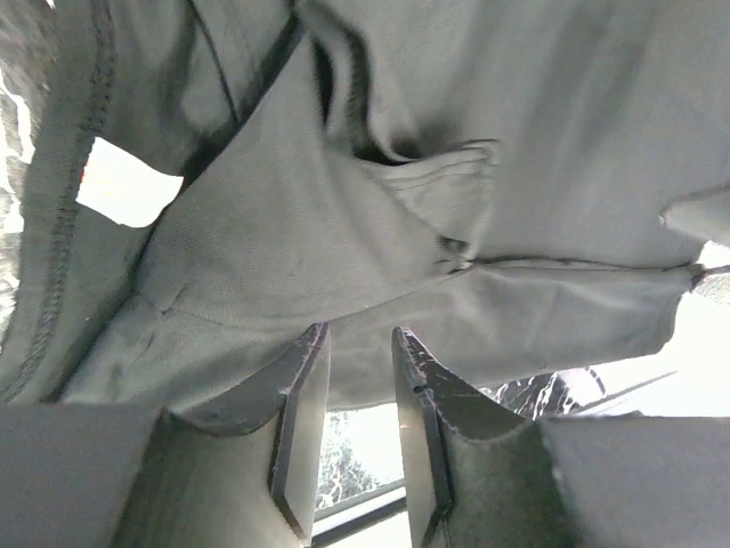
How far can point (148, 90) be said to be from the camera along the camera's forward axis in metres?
0.141

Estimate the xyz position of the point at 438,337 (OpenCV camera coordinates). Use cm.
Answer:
(4.6, 3.8, 28.4)

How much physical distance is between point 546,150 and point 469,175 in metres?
0.077

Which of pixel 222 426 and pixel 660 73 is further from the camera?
pixel 660 73

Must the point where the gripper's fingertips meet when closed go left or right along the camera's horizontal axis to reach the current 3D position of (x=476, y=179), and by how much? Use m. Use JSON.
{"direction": "right", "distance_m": 0.057}

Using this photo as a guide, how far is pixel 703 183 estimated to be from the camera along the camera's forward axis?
41.7cm

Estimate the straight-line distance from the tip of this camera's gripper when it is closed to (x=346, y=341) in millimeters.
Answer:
94

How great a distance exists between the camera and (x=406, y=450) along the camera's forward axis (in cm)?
10.3

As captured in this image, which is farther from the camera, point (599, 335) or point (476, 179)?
point (599, 335)

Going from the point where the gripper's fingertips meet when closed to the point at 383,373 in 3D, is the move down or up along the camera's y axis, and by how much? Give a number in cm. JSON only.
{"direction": "down", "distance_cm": 3.8}

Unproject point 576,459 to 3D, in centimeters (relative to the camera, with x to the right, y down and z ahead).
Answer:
(1.5, 1.3, 3.2)

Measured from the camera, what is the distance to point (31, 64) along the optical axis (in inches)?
4.84

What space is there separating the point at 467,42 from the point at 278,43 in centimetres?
9.2

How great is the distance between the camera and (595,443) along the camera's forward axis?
3.3 centimetres

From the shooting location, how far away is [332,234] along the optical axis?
0.202 metres

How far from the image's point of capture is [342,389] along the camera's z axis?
25.3 centimetres

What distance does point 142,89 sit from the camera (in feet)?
0.459

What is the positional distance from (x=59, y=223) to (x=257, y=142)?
71 millimetres

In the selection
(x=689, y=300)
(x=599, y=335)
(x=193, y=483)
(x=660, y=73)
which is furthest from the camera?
(x=689, y=300)

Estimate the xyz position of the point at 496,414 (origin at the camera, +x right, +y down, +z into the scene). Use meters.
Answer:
(0.023, 0.024, 0.077)

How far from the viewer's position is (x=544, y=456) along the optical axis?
0.109 ft

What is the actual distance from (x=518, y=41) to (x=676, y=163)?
9.51 inches

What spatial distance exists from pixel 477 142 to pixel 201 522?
20.7 centimetres

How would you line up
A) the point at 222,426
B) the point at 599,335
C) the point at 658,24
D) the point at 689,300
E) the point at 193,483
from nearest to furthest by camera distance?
the point at 193,483
the point at 222,426
the point at 658,24
the point at 599,335
the point at 689,300

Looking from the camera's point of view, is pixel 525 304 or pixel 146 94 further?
pixel 525 304

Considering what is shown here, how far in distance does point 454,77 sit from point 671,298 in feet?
1.399

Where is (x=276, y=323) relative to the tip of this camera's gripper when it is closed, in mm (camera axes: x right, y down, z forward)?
(-40, 2, 60)
